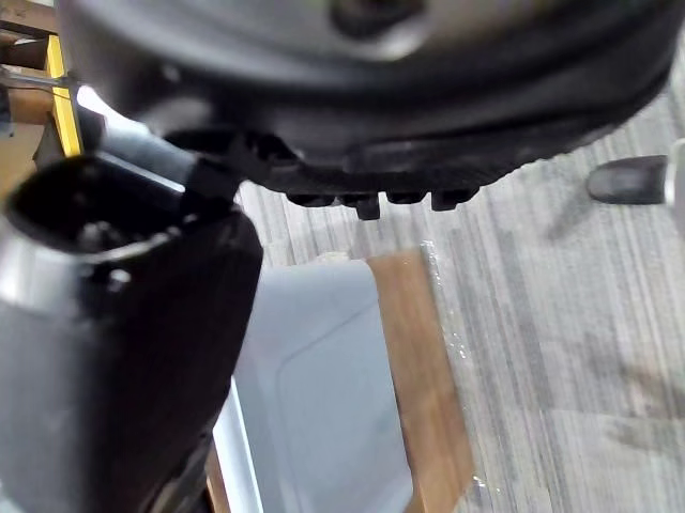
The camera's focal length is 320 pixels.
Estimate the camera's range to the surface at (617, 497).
Close to 59.4 cm.
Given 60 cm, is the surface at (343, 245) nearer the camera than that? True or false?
false
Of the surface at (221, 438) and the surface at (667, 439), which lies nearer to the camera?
The surface at (221, 438), by the look of it.
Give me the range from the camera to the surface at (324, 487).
Somewhere near 48.2 cm.
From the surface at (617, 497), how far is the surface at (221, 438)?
About 73.0 cm apart.
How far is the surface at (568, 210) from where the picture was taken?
It's about 57.8 cm away.
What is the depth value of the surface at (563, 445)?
Roughly 64.7 cm.
